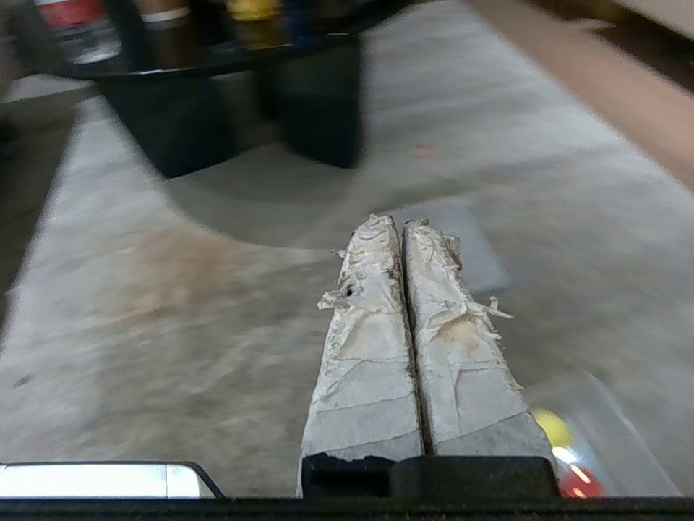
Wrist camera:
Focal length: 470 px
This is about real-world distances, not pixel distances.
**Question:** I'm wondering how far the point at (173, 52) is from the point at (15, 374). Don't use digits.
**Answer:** sixty-eight centimetres

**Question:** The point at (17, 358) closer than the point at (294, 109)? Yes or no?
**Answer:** yes

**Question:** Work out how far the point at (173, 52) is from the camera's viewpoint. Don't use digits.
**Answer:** eighty centimetres

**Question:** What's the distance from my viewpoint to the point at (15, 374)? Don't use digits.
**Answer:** ninety-one centimetres

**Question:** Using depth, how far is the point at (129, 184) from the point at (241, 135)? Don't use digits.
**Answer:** thirty-five centimetres

